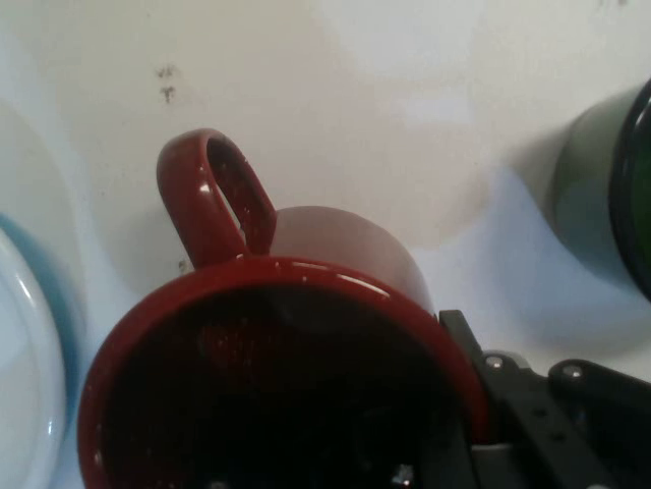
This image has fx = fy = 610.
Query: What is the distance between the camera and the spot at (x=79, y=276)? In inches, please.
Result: 9
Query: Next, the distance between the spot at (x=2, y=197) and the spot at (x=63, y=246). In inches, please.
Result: 1
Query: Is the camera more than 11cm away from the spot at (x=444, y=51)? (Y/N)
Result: Y
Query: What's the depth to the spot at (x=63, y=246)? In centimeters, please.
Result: 24
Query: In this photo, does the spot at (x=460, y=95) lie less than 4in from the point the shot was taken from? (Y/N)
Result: N
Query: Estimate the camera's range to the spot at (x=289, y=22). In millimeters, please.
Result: 229
